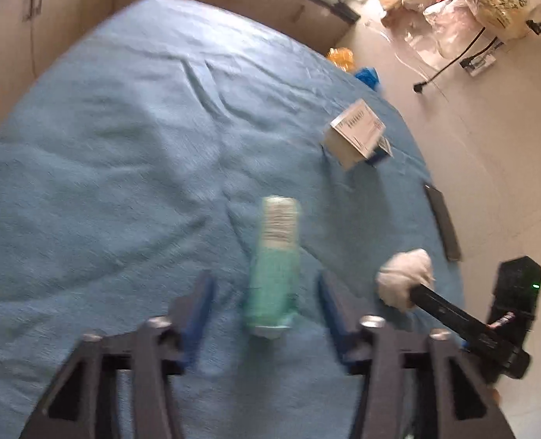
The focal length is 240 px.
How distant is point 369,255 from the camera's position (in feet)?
0.771

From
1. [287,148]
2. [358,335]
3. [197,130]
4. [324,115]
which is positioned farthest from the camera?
[324,115]

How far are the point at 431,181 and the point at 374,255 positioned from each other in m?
0.360

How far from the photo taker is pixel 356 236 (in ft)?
0.779

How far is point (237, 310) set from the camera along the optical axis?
14.6 cm

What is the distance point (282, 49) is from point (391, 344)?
1.535 feet

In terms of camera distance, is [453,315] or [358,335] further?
[453,315]

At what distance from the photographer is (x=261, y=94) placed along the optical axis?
26.0 centimetres

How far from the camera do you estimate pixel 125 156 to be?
147 mm

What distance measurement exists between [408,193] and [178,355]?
0.400 meters

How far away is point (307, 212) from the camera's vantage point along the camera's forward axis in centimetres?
21.4

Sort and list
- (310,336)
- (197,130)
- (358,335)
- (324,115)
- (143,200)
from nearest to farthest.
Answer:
1. (358,335)
2. (143,200)
3. (310,336)
4. (197,130)
5. (324,115)

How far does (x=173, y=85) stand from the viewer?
0.197 m

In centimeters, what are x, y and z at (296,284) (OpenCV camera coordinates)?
(1.9, 4.9, 17.7)

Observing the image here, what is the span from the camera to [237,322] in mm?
143

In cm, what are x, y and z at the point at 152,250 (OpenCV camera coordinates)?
(-7.2, 1.9, 13.4)

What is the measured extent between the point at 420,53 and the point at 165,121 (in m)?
0.963

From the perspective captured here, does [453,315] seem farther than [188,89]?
No

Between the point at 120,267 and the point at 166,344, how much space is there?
75mm

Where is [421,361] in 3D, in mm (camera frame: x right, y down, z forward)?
(54, 51, 61)

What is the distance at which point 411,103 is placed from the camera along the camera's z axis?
0.666 meters

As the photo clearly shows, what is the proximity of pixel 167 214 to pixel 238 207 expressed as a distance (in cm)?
5.4
